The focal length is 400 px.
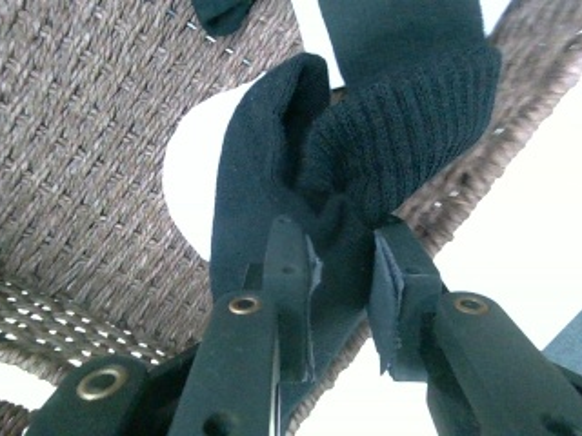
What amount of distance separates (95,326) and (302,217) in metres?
0.204

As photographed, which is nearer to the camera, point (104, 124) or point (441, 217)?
point (441, 217)

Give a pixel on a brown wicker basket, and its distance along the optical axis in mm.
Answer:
(31, 155), 232 mm

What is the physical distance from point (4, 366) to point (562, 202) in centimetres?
34.9

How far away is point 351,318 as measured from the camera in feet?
0.352

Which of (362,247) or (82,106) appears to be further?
(82,106)

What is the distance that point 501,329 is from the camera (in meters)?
0.065

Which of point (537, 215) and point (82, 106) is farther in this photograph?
point (537, 215)

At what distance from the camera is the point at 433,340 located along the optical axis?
0.074 metres

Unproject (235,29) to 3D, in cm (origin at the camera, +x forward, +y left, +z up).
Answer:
(20.9, 2.9, 10.0)

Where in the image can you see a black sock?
[341, 155]

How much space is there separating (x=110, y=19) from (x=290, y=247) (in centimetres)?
19.9

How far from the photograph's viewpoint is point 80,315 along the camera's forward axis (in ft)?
0.829

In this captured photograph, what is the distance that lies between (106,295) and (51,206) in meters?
0.066

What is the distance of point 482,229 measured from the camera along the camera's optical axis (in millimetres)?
270

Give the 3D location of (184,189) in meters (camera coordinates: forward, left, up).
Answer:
(0.240, 0.064, 0.017)

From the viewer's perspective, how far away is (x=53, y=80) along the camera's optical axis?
0.222 meters

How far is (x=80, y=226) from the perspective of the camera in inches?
9.63

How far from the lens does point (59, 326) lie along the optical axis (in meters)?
0.233
